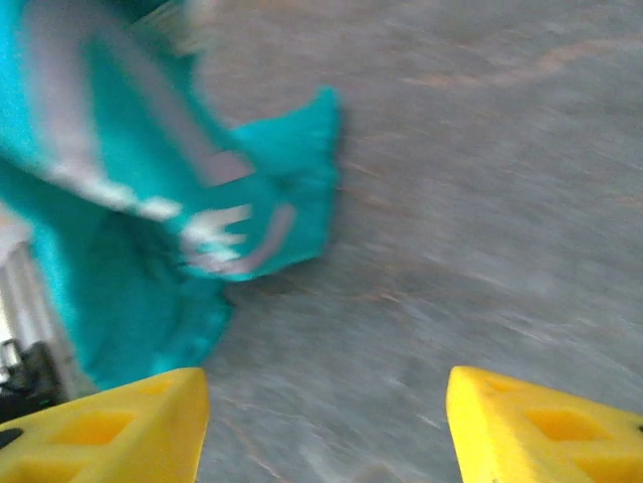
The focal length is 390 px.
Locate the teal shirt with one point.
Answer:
[131, 252]

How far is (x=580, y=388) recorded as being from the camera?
0.175 meters

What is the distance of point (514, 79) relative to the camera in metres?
0.253

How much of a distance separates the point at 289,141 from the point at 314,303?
0.438ft

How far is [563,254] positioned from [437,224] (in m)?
0.069

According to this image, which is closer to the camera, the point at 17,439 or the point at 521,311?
the point at 17,439

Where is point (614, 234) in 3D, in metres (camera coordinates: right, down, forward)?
(0.142, -0.002, 0.192)

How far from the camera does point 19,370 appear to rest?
15.75 inches

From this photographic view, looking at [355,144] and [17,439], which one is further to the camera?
[355,144]

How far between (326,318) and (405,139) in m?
0.137

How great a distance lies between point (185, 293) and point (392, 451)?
17.8 centimetres

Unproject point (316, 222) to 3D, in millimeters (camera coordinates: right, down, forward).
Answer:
(-6, -11, 278)

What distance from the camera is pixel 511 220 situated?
220 millimetres

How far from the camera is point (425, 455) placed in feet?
0.645

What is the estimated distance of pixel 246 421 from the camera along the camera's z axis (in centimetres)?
25.7

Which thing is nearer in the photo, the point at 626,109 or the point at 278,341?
the point at 626,109

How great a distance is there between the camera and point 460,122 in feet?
0.858

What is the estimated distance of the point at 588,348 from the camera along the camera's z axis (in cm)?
18.0
